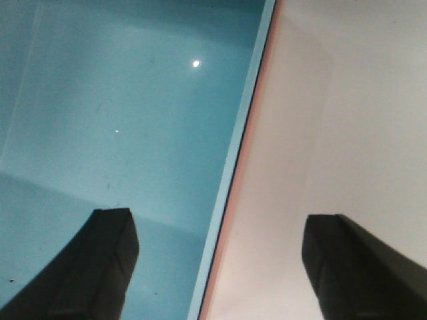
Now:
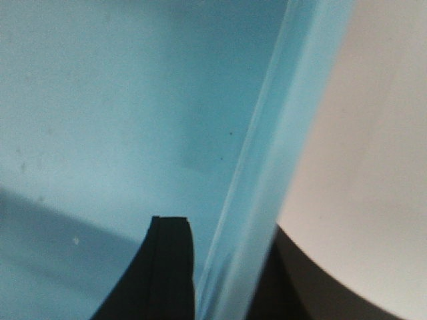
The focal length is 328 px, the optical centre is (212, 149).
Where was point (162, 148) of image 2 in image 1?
[187, 185]
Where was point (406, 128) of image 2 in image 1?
[328, 175]
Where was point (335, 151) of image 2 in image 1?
[289, 189]
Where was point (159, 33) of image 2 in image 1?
[189, 121]
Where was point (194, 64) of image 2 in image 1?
[208, 138]
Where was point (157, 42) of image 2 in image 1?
[188, 125]
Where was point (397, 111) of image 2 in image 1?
[322, 166]
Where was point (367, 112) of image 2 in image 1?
[305, 166]
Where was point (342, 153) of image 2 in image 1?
[293, 190]
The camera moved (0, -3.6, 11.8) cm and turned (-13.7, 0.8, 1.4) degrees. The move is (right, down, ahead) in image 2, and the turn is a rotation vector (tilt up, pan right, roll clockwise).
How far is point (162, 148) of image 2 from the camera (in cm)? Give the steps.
Same point in image 1: (187, 185)
Lens distortion: small
Corrected for the turn = (187, 185) rotated by (13.7, -0.8, -1.4) degrees = (182, 107)
Shift in y = 107 - 148 = -41 px
Pixels from centre = 107 - 149 = -42 px
Depth = (focal length * move down - pixels from centre * move ahead) / shift = (328 * (-3.6) - (-42) * 11.8) / (-41) = (-1180.8 - (-495.6)) / (-41) = -685.2 / (-41) = 16.7 cm
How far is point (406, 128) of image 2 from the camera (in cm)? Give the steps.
Same point in image 1: (328, 175)
Lens distortion: small
Corrected for the turn = (328, 175) rotated by (13.7, -0.8, -1.4) degrees = (324, 93)
Shift in x = 324 - 406 = -82 px
Pixels from centre = 324 - 212 = 112 px
Depth = (focal length * move right - pixels from centre * move ahead) / shift = (328 * 0 - 112 * 11.8) / (-82) = (0 - 1321.6) / (-82) = -1321.6 / (-82) = 16.1 cm
